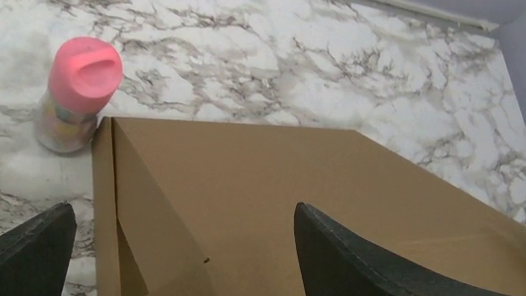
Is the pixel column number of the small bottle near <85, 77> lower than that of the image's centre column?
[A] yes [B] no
A

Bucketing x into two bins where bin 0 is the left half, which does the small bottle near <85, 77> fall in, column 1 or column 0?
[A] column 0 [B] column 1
A

